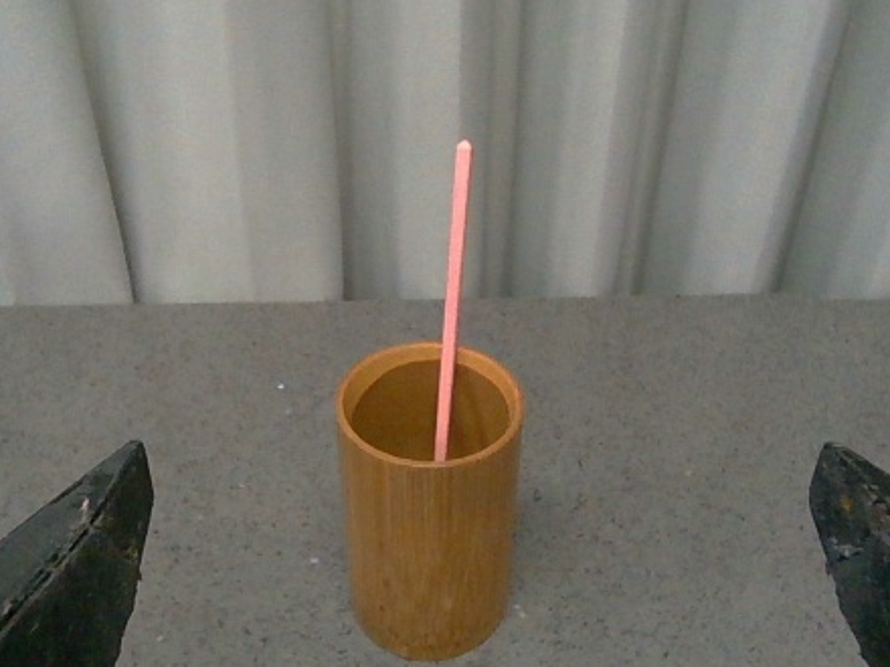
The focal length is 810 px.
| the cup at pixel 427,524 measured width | 7.2 centimeters. |
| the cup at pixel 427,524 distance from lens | 32.4 centimeters. |
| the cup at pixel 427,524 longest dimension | 14.7 centimeters. |
